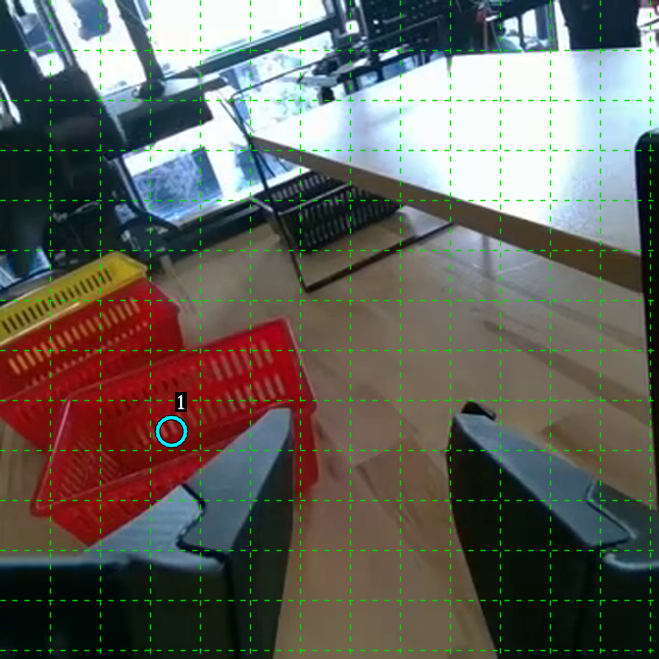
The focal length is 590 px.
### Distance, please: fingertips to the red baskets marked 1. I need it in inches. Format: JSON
{"answer_in": 12.4}

